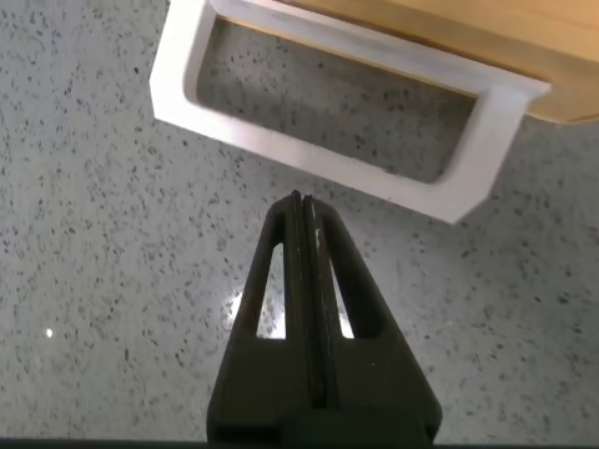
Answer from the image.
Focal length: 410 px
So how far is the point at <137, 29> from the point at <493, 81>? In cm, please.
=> around 17.5 cm
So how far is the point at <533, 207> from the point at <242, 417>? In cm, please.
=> around 18.4 cm
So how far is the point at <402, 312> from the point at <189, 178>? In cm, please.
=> around 13.3 cm
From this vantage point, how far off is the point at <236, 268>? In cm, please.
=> around 22.0 cm
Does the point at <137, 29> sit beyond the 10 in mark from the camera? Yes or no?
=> no
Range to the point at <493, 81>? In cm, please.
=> around 15.1 cm
